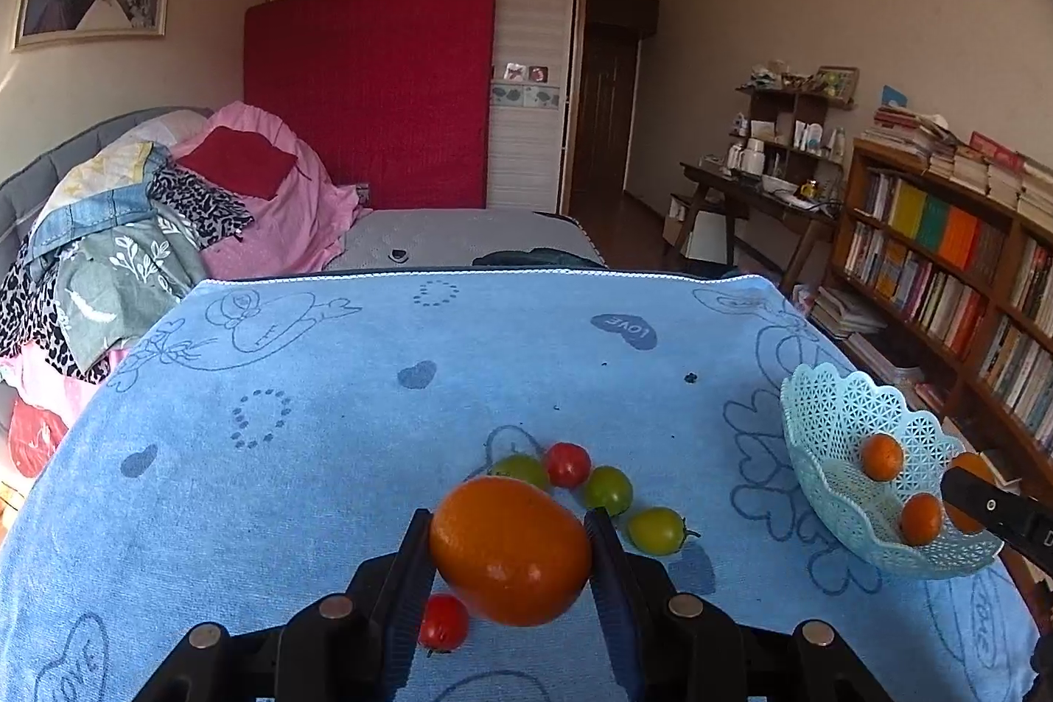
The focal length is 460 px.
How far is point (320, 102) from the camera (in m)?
2.358
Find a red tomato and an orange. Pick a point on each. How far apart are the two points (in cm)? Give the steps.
Red tomato: at (566, 462), depth ~ 26.8 cm
Orange: at (516, 557), depth ~ 9.4 cm
Offset across the image ~ 3.2 cm
Depth offset = 26.8 - 9.4 = 17.4 cm
Total distance = sqrt(offset across the image**2 + depth offset**2) = sqrt(3.2**2 + 17.4**2) = 17.7 cm
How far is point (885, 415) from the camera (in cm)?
29.6
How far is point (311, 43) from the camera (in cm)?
211.6
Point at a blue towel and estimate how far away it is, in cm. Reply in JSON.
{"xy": [271, 438], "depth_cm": 28.7}
